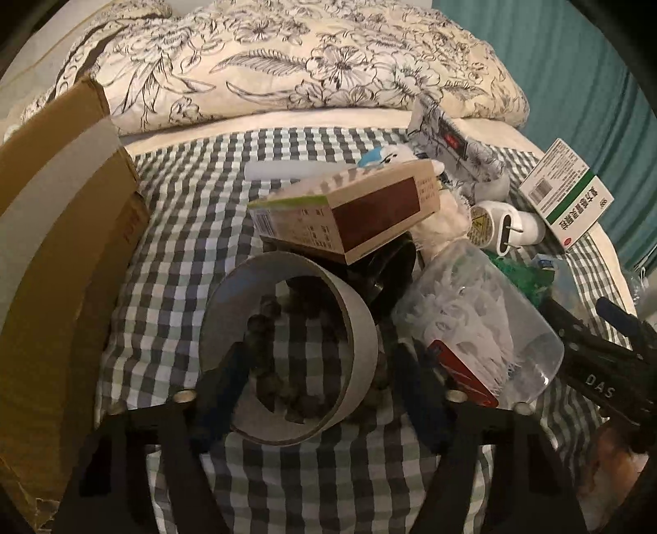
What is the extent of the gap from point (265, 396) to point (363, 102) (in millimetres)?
407

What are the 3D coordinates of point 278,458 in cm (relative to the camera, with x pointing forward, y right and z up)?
(10.4, -2.0, -8.9)

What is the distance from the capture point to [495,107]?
33.3cm

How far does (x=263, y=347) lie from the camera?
0.14 metres

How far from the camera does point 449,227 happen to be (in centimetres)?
15.6

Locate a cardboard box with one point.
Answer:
(56, 230)

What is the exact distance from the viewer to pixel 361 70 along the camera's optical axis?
0.900 ft

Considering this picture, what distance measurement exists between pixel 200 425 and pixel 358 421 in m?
0.08

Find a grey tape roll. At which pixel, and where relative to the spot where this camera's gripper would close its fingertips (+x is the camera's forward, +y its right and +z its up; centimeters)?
(288,350), offset (1.0, -1.7, -0.4)

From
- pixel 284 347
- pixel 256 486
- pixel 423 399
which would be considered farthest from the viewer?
pixel 284 347

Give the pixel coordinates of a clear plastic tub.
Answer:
(476, 325)

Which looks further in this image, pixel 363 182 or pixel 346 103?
pixel 346 103

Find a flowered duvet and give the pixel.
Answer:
[288, 61]

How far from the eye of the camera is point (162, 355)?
13.4 centimetres

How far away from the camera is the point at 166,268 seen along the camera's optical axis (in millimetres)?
169

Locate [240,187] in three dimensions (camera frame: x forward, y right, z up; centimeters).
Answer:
(21.8, -7.3, 8.8)

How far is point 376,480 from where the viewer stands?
100mm

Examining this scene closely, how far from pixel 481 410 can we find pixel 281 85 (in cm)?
39.7

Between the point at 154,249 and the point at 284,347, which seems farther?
the point at 154,249

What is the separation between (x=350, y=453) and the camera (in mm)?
109
